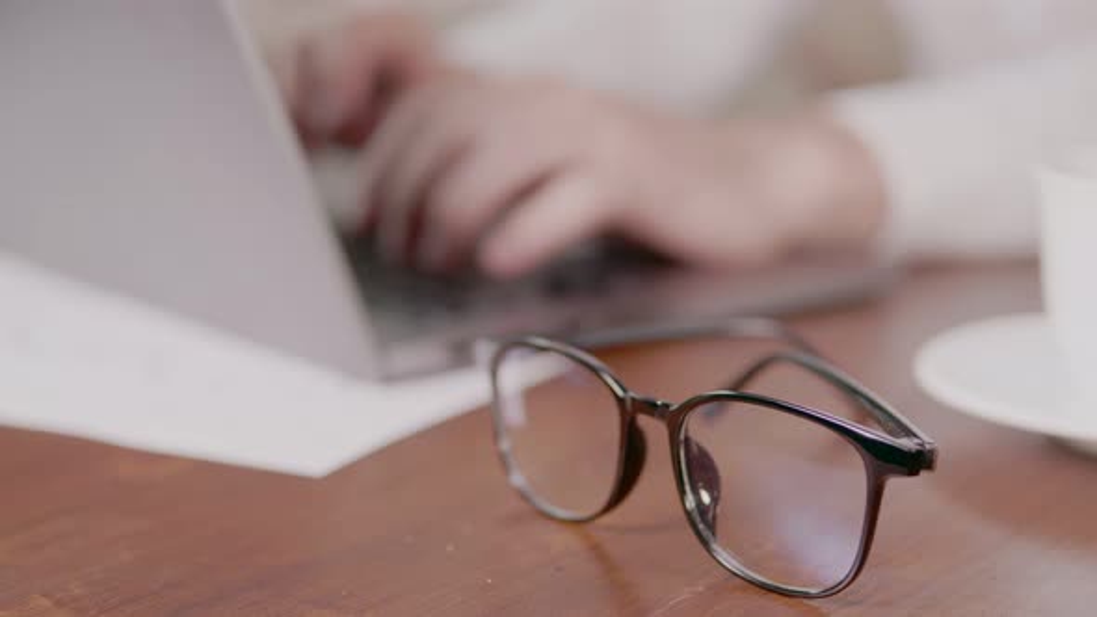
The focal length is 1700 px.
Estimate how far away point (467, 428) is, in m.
0.52
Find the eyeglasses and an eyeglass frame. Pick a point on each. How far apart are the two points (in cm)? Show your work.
Eyeglasses: at (718, 454), depth ≈ 45.7 cm
Eyeglass frame: at (631, 441), depth ≈ 45.4 cm
Difference in the image plane ≈ 2.4 cm
Depth difference = 45.7 - 45.4 = 0.3 cm
Total distance = √(difference in the image plane² + depth difference²) = √(2.4² + 0.3²) = 2.4 cm
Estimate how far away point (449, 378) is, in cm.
57.1
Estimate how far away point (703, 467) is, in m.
0.44
